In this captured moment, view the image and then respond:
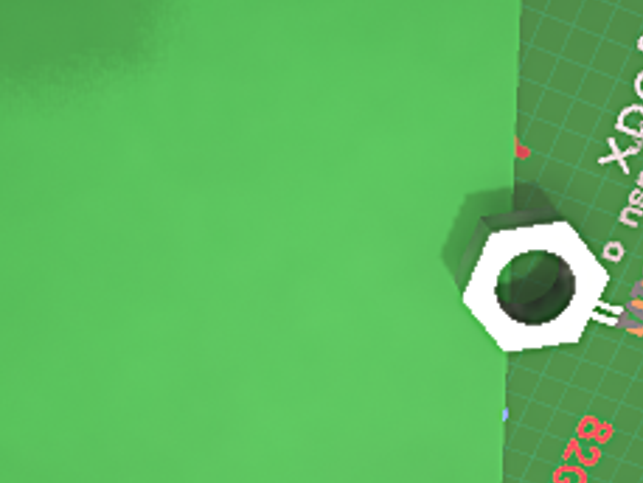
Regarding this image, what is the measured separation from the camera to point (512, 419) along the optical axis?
0.849 feet

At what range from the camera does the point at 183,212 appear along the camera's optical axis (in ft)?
0.792

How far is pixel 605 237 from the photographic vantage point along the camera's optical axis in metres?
0.244

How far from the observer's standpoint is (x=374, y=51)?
0.754 feet

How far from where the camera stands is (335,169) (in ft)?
0.782

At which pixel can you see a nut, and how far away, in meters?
[546, 310], 0.239 meters

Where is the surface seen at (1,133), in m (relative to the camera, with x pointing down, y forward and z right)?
(-0.028, 0.235, -0.084)

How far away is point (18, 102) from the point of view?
23.3cm

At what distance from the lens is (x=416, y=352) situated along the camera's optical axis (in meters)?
0.253

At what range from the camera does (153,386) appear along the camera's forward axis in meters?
0.255
